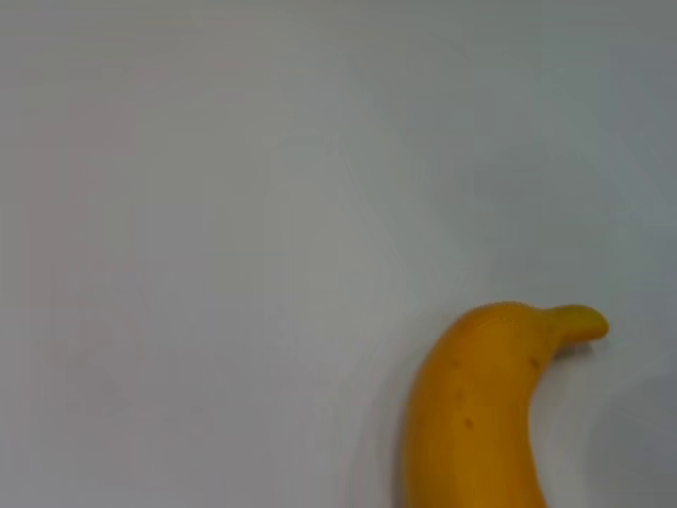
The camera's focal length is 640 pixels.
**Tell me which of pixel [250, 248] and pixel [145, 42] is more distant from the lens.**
pixel [145, 42]

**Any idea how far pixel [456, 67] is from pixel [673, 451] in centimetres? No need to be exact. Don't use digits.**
twenty-two centimetres

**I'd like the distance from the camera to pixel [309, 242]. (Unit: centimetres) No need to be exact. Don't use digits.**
twenty-seven centimetres

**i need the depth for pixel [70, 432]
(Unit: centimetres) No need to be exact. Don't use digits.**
twenty-one centimetres

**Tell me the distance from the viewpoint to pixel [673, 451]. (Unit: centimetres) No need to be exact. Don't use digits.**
twenty-three centimetres

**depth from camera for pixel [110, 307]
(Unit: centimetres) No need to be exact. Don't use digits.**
twenty-four centimetres

